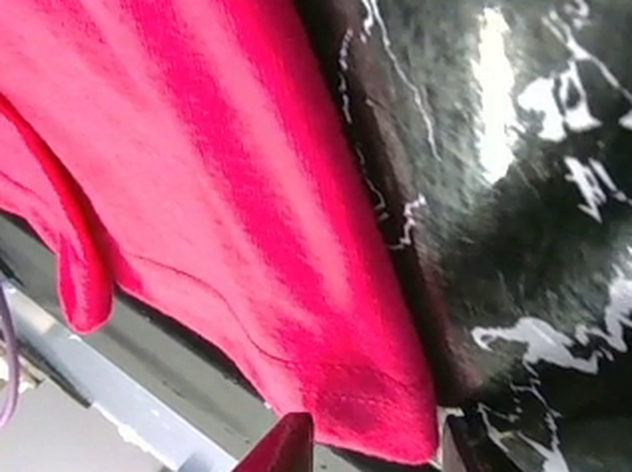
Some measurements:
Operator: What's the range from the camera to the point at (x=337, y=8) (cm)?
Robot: 9
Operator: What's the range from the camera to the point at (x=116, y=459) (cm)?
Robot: 221
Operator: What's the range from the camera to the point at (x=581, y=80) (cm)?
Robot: 7
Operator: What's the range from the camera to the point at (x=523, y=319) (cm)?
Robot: 10
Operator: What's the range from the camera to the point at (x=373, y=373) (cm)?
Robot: 13
